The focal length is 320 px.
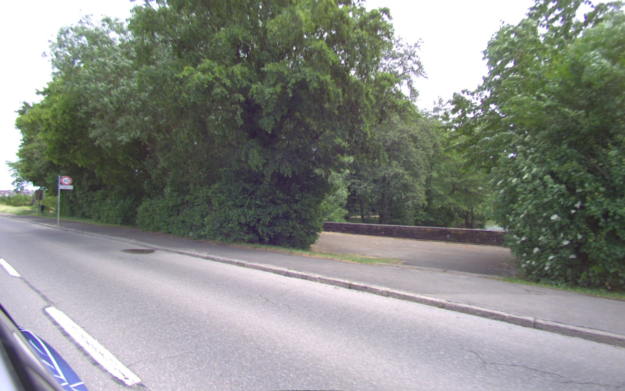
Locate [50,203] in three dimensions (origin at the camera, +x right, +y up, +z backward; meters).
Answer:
(-37.39, -1.30, -47.19)

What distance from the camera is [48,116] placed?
13.2 meters

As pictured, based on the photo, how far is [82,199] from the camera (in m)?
28.7

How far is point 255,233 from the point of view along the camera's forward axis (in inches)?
506

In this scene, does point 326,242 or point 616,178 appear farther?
point 326,242

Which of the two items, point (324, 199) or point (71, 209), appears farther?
point (71, 209)

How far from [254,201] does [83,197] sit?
22.8 m

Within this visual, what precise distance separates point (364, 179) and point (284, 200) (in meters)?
21.4

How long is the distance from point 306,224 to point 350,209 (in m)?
19.7

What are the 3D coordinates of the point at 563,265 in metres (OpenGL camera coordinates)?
(5.22, -1.41, -6.61)

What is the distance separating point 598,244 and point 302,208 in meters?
8.73

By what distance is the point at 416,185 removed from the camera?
28.0m

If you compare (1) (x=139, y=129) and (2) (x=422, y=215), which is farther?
(2) (x=422, y=215)

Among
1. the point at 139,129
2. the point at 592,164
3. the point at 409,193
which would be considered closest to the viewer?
the point at 592,164

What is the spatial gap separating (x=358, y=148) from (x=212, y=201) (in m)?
6.63

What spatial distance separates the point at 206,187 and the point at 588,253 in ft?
43.3

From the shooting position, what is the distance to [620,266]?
19.2 feet

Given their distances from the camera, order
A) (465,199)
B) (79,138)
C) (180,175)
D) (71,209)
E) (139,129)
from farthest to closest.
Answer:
(465,199)
(71,209)
(79,138)
(180,175)
(139,129)

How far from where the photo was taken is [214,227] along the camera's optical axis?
12397 millimetres

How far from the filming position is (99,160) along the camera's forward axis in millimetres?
15988

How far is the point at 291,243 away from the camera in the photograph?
13.3 metres

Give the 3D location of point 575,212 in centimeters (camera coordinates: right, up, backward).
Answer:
(545, -37, -660)

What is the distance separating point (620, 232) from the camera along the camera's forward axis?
268 inches
